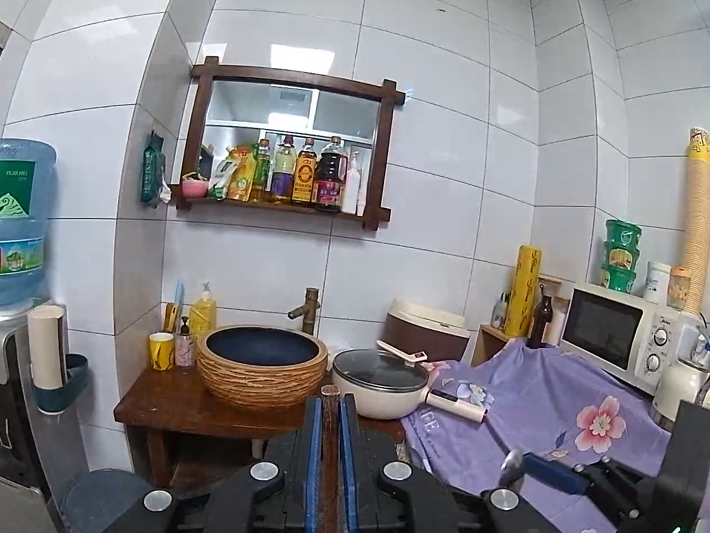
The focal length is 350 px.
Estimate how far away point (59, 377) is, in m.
0.580
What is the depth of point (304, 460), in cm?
8.4
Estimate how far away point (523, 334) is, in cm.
120.0
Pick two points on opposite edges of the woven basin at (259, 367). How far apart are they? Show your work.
Physical size ≈ 34.9 cm
Edge pixels: (197, 367), (325, 367)
Size in the image = 325 - 197 = 128 px
